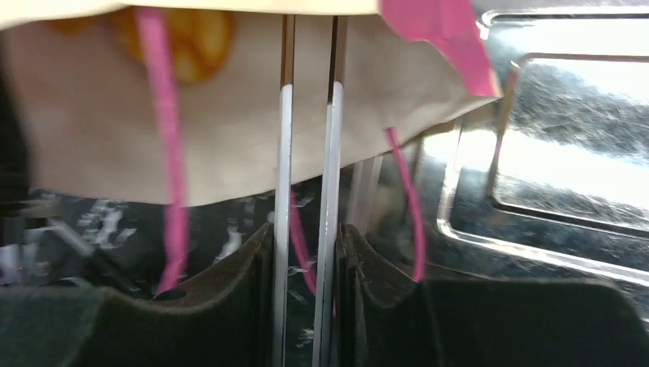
The spot at pixel (150, 242) is at a depth of 12.2 in.
Of the spot at pixel (622, 116) and the spot at pixel (235, 117), the one nearer the lens is the spot at pixel (622, 116).
The z-distance from the camera to the spot at pixel (12, 175) is 5.2 in.
